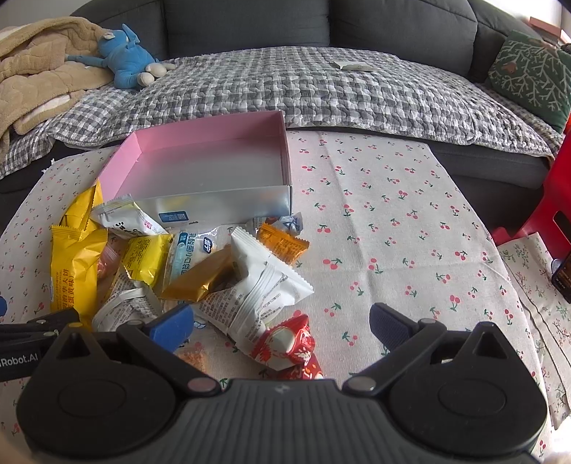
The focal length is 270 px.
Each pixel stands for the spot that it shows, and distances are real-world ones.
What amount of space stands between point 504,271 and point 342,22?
886 mm

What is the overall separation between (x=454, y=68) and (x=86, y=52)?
1.341 m

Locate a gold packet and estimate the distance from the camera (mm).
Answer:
(200,277), 194 mm

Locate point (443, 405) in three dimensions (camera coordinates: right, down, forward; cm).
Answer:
(3.4, 3.7, 4.2)

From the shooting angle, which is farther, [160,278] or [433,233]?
[433,233]

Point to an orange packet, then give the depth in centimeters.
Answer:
(280,243), 24.9 centimeters

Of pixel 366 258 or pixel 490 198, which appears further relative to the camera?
pixel 490 198

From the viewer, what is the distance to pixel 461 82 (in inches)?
24.40

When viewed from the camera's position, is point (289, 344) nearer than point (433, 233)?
Yes

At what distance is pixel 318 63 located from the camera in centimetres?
53.3

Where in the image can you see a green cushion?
[531,75]

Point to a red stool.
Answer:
(553, 192)

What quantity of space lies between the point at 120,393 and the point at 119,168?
387 mm

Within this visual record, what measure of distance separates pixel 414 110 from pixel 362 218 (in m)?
0.284

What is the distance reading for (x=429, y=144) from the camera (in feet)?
1.422

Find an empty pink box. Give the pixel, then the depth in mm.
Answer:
(123, 155), 352 mm

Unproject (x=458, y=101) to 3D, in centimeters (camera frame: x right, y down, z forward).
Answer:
(36.3, -27.9, 43.6)

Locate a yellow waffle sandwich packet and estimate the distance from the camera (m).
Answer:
(74, 265), 0.176 m

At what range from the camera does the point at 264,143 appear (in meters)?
0.397

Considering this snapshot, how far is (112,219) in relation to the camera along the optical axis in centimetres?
22.1

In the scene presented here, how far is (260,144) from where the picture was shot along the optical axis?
0.395m

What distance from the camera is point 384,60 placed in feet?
2.093

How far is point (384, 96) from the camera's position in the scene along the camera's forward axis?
1.383ft
